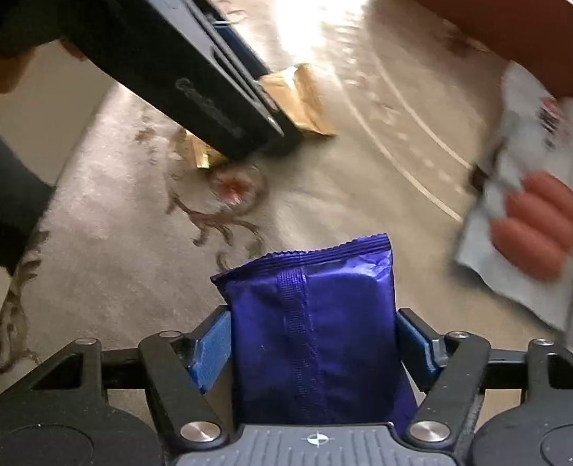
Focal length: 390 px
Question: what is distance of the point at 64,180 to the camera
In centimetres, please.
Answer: 19.8 cm

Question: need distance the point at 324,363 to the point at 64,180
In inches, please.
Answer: 7.0 in

